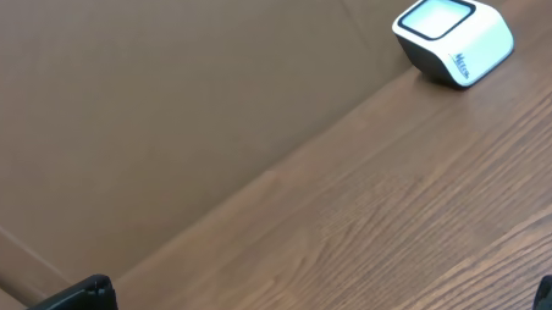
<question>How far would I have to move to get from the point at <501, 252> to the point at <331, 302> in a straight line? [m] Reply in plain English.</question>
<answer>Measured point to point, the point at <501, 252> and the point at <331, 302> are 0.14 m apart.</answer>
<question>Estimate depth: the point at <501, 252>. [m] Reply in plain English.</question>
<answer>From the lens, the point at <501, 252> is about 0.26 m away.</answer>
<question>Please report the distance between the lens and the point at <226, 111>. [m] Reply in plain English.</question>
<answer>The z-distance from the camera to the point at <226, 111> is 0.64 m.</answer>
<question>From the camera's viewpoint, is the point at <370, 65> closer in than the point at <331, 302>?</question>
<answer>no</answer>
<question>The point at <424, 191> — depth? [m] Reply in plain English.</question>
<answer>The point at <424, 191> appears at a camera distance of 0.37 m.</answer>
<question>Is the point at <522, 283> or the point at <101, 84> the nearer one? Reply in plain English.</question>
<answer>Of the point at <522, 283> and the point at <101, 84>, the camera is closer to the point at <522, 283>.</answer>
